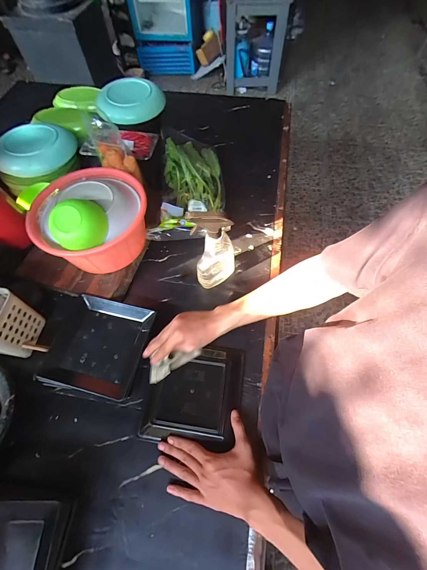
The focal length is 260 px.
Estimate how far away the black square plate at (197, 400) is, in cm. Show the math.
Edge pixels: (231, 348), (214, 451)
Actual size ≈ 21.1 cm
Size in pixels = √((231 − 214)² + (451 − 348)²) = 104 px
Distance = focal length × actual size ÷ size in pixels = 260 × 21.1 ÷ 104 = 52.8 cm
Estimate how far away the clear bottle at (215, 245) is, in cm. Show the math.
Edge pixels: (197, 212), (211, 288)
Actual size ≈ 17.2 cm
Size in pixels = √((211 − 197)² + (288 − 212)²) = 77 px
Distance = focal length × actual size ÷ size in pixels = 260 × 17.2 ÷ 77 = 58.1 cm
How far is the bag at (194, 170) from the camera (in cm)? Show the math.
Edge pixels: (186, 141), (186, 209)
Actual size ≈ 20.1 cm
Size in pixels = 209 − 141 = 68 px
Distance = focal length × actual size ÷ size in pixels = 260 × 20.1 ÷ 68 = 76.9 cm
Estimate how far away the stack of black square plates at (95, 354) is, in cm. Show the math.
Edge pixels: (112, 300), (81, 392)
Actual size ≈ 21.2 cm
Size in pixels = √((112 − 81)² + (392 − 300)²) = 97 px
Distance = focal length × actual size ÷ size in pixels = 260 × 21.2 ÷ 97 = 56.8 cm
